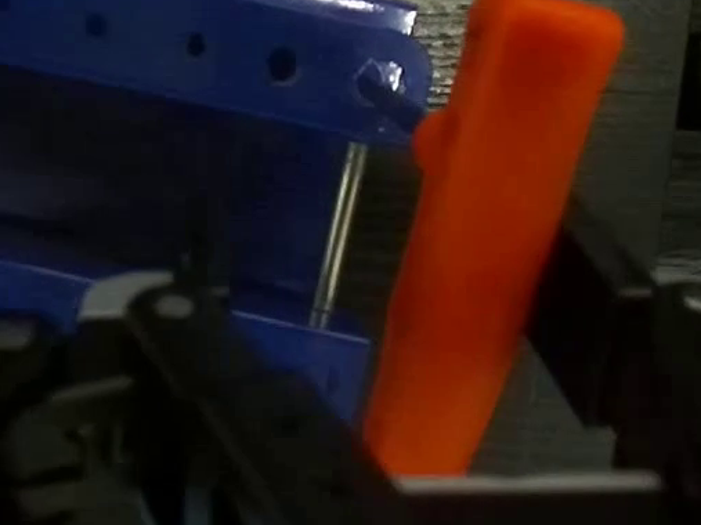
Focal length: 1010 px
[request] Need depth of the spot at pixel column 163, row 230 from the camera. A rough figure will do.
[reply] The depth of the spot at pixel column 163, row 230 is 29 cm.
[request] Between the spot at pixel column 476, row 509 and the spot at pixel column 284, row 158, which is further from where the shot was taken?
[reply] Of the spot at pixel column 284, row 158 and the spot at pixel column 476, row 509, the more distant from the viewpoint is the spot at pixel column 284, row 158.
[request] From where this photo was taken, how far away is the spot at pixel column 379, row 113? A rough figure will do.
[reply] Seen from the camera, the spot at pixel column 379, row 113 lies at a depth of 24 cm.
[request] Determine the distance from the spot at pixel column 379, row 113 to the spot at pixel column 476, row 509. A rough figure will do.
[reply] A straight line from the spot at pixel column 379, row 113 to the spot at pixel column 476, row 509 would be 16 cm long.
[request] Camera distance of the spot at pixel column 346, row 100? A rough figure will do.
[reply] The picture puts the spot at pixel column 346, row 100 at a depth of 24 cm.
